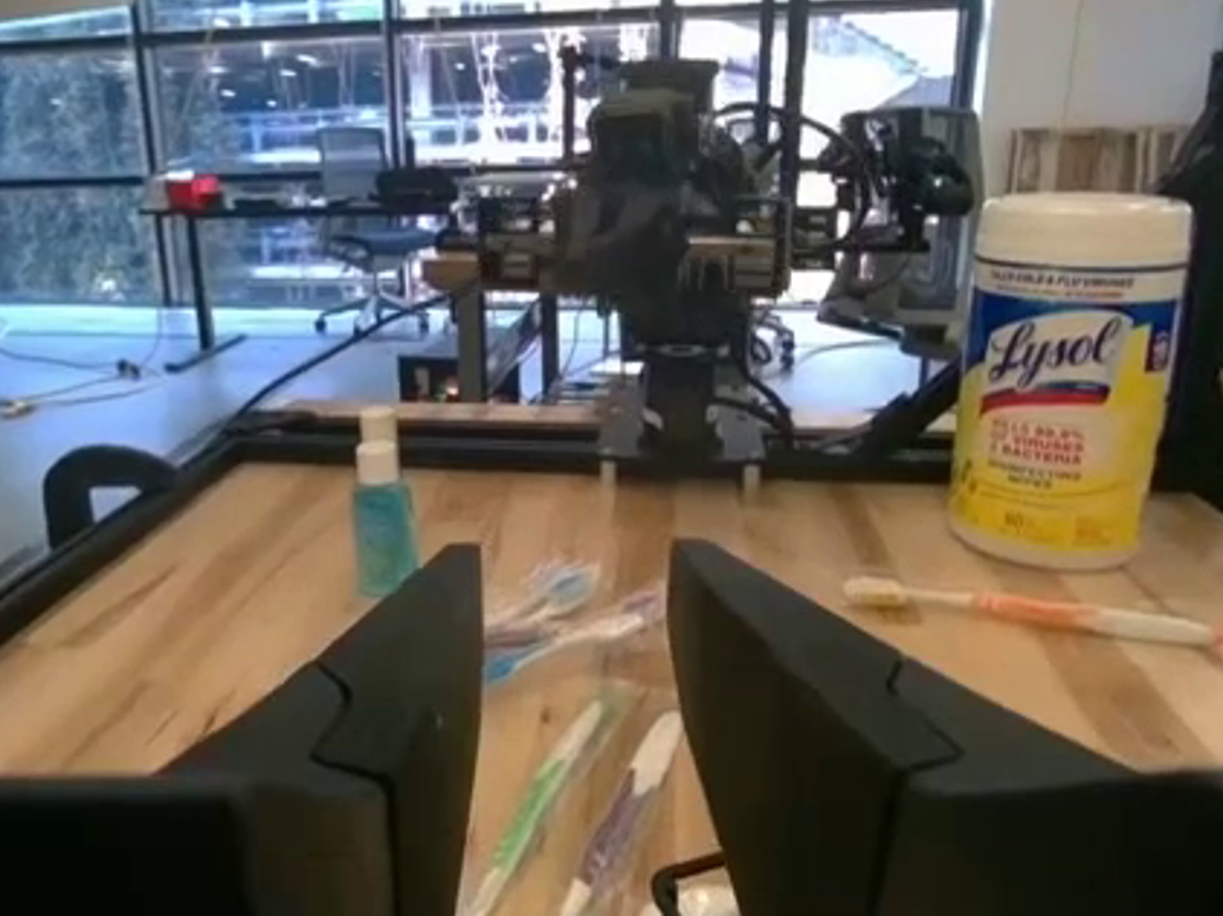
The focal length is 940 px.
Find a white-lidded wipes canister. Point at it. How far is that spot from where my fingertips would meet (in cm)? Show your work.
Where the fingertips would meet: pixel (585, 567), depth ≈ 11.0 cm
White-lidded wipes canister: pixel (1082, 253), depth ≈ 50.4 cm
Ahead = object depth - fingertip depth = 50.4 - 11.0 = 39.4 cm
Right of the fingertips ≈ 30.6 cm
Down from the fingertips ≈ -10.0 cm
Straight-line distance = √(ahead² + right² + down²) = √(39.4² + 30.6² + (-10.0)²) = 50.9 cm
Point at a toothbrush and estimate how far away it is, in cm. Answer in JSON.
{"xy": [870, 592], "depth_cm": 51.9}
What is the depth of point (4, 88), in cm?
516.3
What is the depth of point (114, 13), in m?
4.95
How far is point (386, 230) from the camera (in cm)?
471.0
